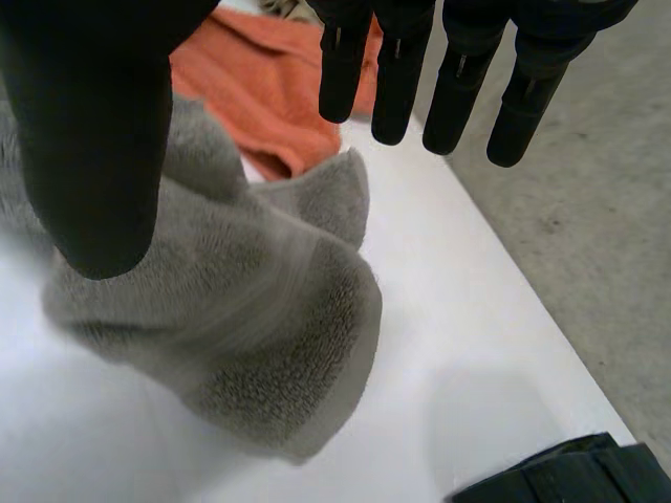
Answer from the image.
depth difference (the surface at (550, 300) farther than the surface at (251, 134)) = 21.3 centimeters
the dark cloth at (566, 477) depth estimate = 23.5 centimeters
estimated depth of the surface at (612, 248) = 52.0 centimeters
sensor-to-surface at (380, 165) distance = 51.2 centimeters
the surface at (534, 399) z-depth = 40.9 centimeters
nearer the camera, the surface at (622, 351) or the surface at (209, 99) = the surface at (209, 99)
